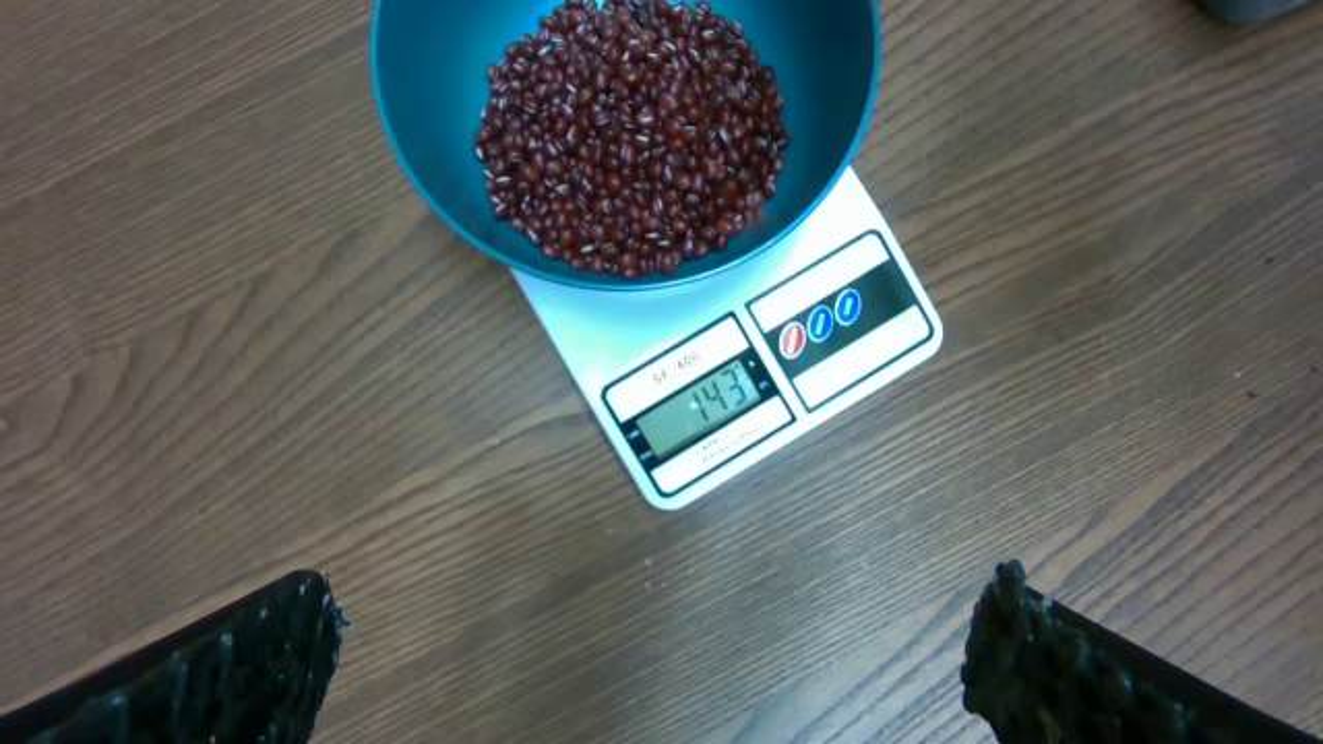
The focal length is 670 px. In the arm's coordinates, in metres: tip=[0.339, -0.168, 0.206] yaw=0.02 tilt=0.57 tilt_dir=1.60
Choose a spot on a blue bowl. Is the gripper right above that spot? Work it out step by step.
Blue bowl: at (439, 38)
Going straight down, the gripper lands at: (662, 505)
Error right in the image ≈ -0.085 m
Error up in the image ≈ 0.174 m
Image right, in the arm's axes = (cos(yaw), sin(yaw)) = (cos(0.02), sin(0.02)) = (1.000, 0.020)
Image up, in the arm's axes = (-sin(yaw), cos(yaw)) = (-0.020, 1.000)
Move = error right × image right + error up × image up = -0.085 × (1.000, 0.020) + 0.174 × (-0.020, 1.000) = (-0.088, 0.172) m
Target = tip + move = (0.339, -0.168) + (-0.088, 0.172) = (0.251, 0.004) m
Length of the move = √((-0.088)² + 0.172²) = 0.193 m
Lined up (within 0.02 m)? 0.193 ≥ 0.02, so no
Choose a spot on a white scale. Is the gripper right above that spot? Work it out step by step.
White scale: at (724, 360)
Going straight down, the gripper lands at: (662, 505)
Error right in the image ≈ 0.026 m
Error up in the image ≈ 0.062 m
Image right, in the arm's axes = (cos(yaw), sin(yaw)) = (cos(0.02), sin(0.02)) = (1.000, 0.020)
Image up, in the arm's axes = (-sin(yaw), cos(yaw)) = (-0.020, 1.000)
Move = error right × image right + error up × image up = 0.026 × (1.000, 0.020) + 0.062 × (-0.020, 1.000) = (0.025, 0.063) m
Target = tip + move = (0.339, -0.168) + (0.025, 0.063) = (0.364, -0.105) m
Length of the move = √(0.025² + 0.063²) = 0.068 m
Lined up (within 0.02 m)? 0.068 ≥ 0.02, so no
